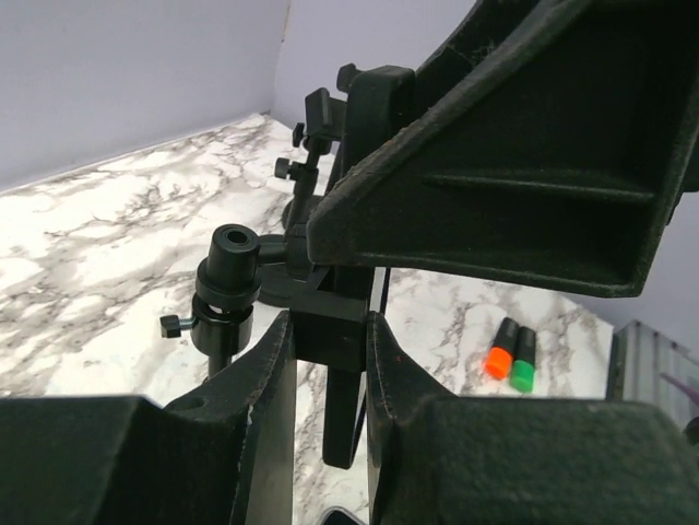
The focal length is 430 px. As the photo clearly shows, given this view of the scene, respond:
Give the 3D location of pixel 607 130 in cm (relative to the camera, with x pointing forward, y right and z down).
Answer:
(9.2, 5.6, -3.0)

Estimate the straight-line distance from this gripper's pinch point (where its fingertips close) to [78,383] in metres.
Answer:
0.320

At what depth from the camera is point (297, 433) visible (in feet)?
0.236

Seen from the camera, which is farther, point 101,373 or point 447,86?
point 101,373

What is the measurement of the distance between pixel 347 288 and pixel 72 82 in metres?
0.537

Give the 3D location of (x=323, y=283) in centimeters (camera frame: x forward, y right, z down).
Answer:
(14.3, -1.0, 0.5)

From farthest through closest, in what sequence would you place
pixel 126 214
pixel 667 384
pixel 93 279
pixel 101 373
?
pixel 667 384
pixel 126 214
pixel 93 279
pixel 101 373

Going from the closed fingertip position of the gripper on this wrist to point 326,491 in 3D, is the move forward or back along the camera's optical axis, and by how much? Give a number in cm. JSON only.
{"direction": "back", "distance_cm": 3.6}

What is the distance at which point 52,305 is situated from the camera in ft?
1.326

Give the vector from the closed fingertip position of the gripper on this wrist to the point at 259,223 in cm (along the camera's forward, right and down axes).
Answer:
(43.2, -12.0, -7.9)

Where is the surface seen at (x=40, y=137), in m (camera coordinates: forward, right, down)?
(0.503, -0.371, -0.155)

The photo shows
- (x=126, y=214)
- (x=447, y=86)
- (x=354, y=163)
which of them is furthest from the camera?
(x=126, y=214)

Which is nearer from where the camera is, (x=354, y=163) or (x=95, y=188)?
(x=354, y=163)

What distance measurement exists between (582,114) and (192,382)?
0.386 m

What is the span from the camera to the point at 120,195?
1.772 feet

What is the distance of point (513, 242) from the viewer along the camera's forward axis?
0.106 metres

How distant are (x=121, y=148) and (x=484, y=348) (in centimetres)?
56.7

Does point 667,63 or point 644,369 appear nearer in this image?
point 667,63

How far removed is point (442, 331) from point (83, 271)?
0.412m

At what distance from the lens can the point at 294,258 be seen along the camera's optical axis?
0.591 feet

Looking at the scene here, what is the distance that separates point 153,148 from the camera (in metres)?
0.633

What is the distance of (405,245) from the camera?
0.111 meters

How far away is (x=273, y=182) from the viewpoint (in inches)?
26.08

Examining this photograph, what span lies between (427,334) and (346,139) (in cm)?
44.4

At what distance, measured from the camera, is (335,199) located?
10.9cm

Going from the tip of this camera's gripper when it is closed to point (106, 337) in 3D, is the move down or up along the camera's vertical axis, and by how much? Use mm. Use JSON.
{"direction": "down", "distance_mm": 46}

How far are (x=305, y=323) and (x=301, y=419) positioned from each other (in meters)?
0.054
